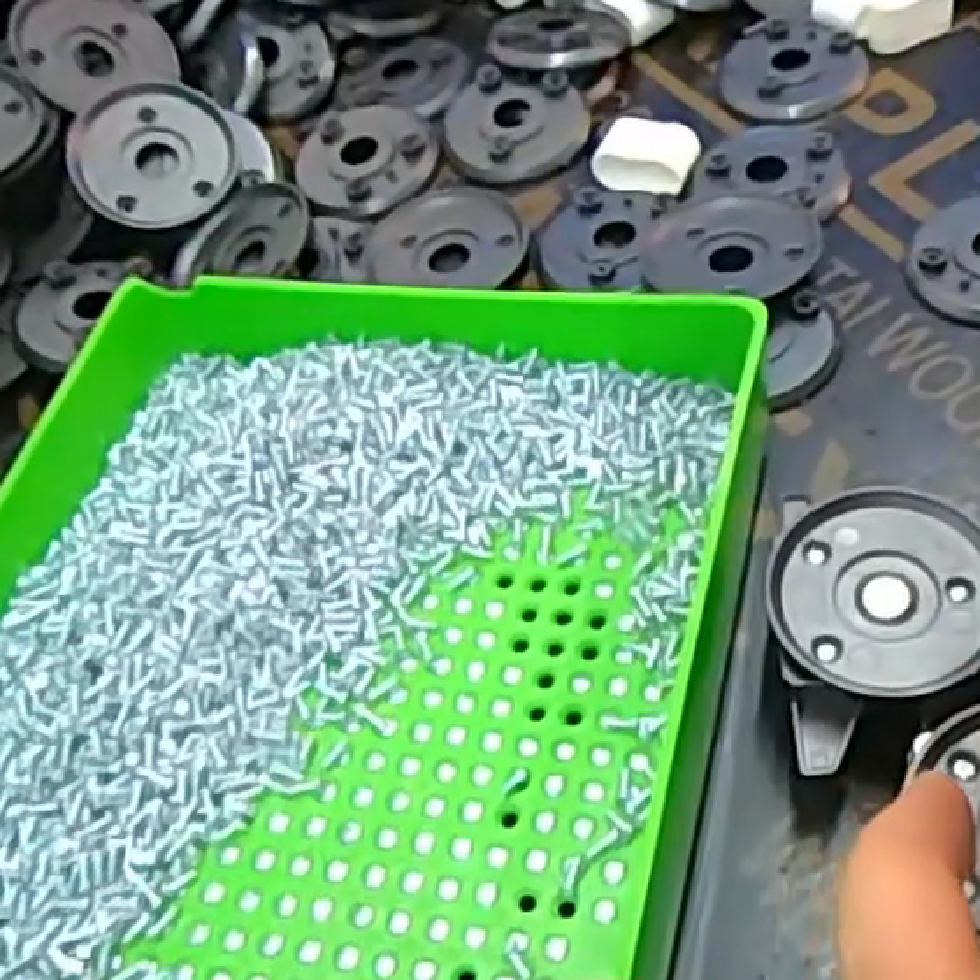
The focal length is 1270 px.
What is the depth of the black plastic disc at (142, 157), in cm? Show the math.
Opposite edges: (65, 156), (237, 156)
True size ≈ 4.7 cm
Size in pixels = 237 - 65 = 172 px
Distance from the camera = focal length · true size / size in pixels = 1270 · 4.7 / 172 = 34.7 cm
